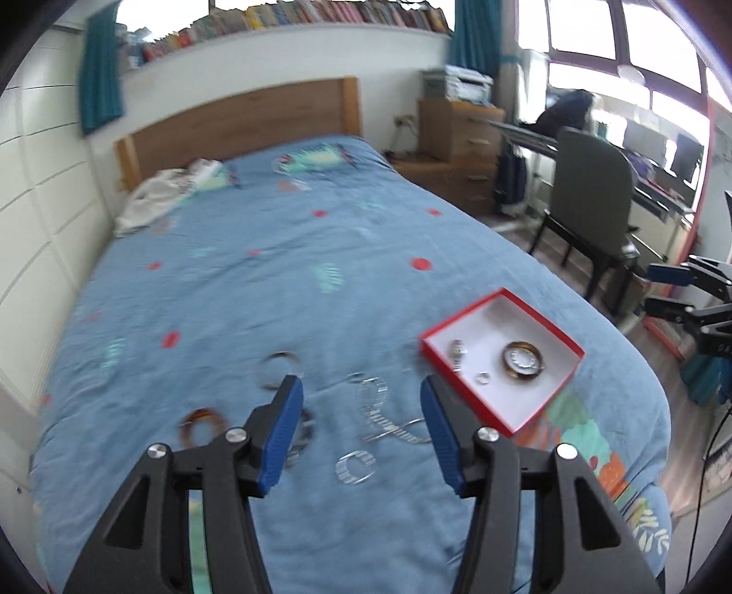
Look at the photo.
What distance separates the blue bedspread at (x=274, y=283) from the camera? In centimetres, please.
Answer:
57.3
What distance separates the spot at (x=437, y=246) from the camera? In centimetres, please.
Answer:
66.7
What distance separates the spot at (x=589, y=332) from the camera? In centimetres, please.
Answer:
42.2
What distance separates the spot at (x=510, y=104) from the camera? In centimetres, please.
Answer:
138.3
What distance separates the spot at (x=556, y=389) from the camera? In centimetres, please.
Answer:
32.1
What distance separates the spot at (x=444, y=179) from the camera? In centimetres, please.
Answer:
163.4
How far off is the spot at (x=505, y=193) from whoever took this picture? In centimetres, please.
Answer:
153.3
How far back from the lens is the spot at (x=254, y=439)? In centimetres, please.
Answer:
7.5
